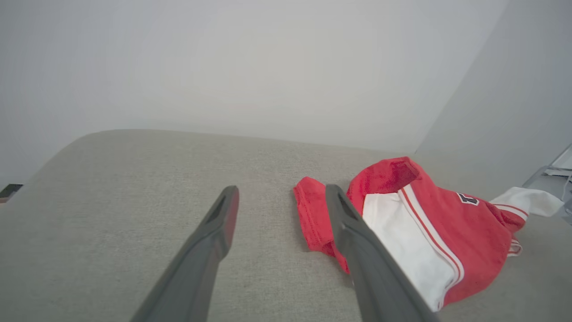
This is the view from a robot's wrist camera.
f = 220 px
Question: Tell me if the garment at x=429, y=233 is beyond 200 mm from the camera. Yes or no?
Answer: Yes.

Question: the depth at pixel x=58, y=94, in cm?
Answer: 50.3 cm.

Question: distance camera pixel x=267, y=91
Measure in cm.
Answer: 58.8 cm.

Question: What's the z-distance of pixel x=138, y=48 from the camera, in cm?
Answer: 47.5 cm.

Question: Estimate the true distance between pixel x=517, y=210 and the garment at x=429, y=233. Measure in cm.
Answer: 17.9 cm.

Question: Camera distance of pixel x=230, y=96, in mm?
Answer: 578 mm.

